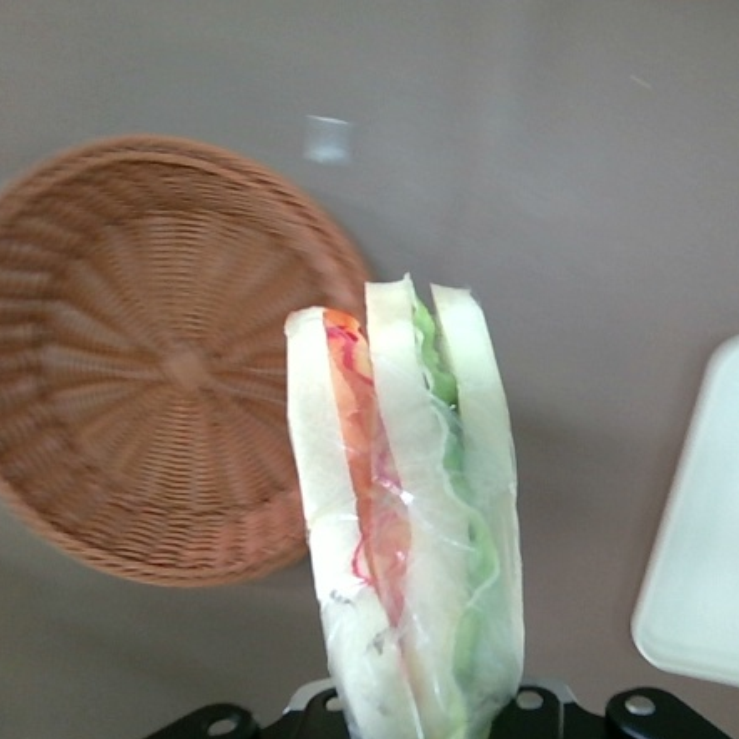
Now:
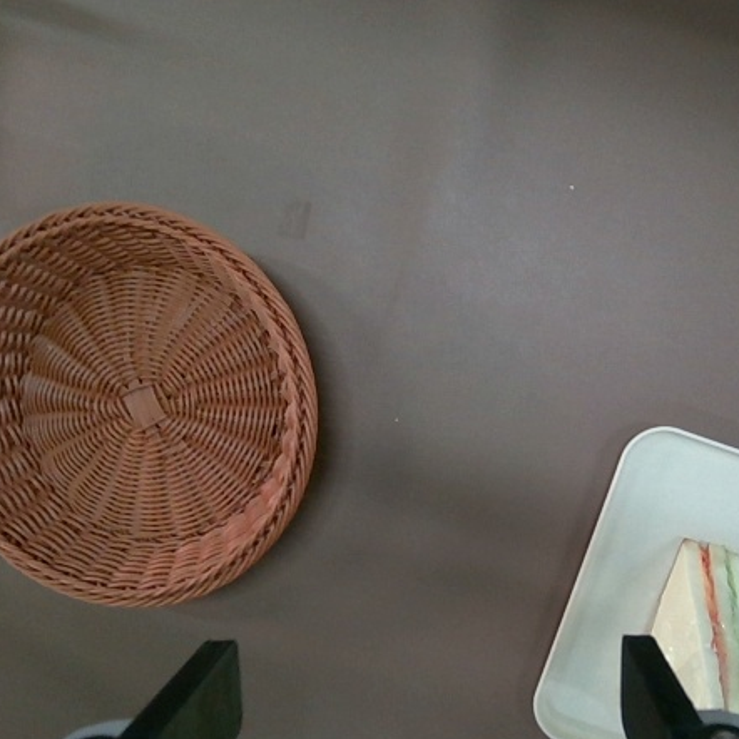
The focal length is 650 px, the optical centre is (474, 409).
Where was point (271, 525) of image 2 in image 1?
hidden
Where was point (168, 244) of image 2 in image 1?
[194, 181]
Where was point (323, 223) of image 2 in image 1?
[365, 143]
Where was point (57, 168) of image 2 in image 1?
[44, 102]
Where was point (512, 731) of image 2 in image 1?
[611, 661]
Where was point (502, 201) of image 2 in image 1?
[564, 102]
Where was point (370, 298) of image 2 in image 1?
[426, 225]
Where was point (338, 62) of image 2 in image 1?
out of view
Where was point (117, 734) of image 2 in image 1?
on the gripper
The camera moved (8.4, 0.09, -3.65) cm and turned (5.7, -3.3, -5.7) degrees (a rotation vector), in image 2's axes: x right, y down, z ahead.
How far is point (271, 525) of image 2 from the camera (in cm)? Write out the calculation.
In image 1: hidden, so can't triangulate
Depth by eye ≈ 46.3 cm
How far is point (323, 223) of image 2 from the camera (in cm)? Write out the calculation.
In image 1: (365, 143)
Lens distortion: small
Corrected for the turn = (365, 143) rotated by (-5.7, 3.3, 5.7) degrees = (429, 210)
Parallax in x = 429 − 323 = 106 px
Pixels from centre = 429 − 474 = -45 px
Depth = (focal length × move right − pixels from centre × move ahead) ÷ parallax = (650 × 8.4 − (-45) × (-3.65)) ÷ 106 = (5460 − 164.25) ÷ 106 = 5295.75 ÷ 106 = 50.0 cm
